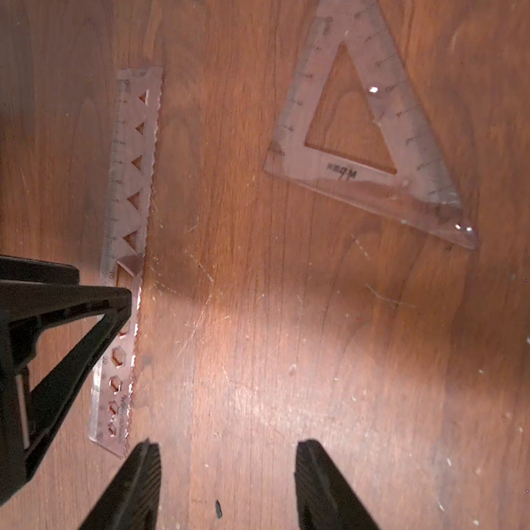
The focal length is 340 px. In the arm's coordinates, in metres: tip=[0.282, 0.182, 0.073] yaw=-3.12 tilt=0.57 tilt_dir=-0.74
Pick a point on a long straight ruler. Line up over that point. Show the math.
Long straight ruler: pixel (139, 81)
Going straight down, the gripper lands at: (295, 381)
Offset right in the picture ≈ -0.085 m
Offset up in the picture ≈ 0.136 m
Picture right, in the arm's axes = (cos(yaw), sin(yaw)) = (cos(-3.12), sin(-3.12)) = (-1.000, -0.022)
Picture up, in the arm's axes = (-sin(yaw), cos(yaw)) = (0.022, -1.000)
Move = offset right × picture right + offset up × picture up = -0.085 × (-1.000, -0.022) + 0.136 × (0.022, -1.000) = (0.088, -0.134) m
New position = tip + move = (0.282, 0.182) + (0.088, -0.134) = (0.370, 0.048) m
Length of the move = √(0.088² + (-0.134)²) = 0.160 m
Lined up before moving (within 0.02 m)? 0.160 ≥ 0.02, so no
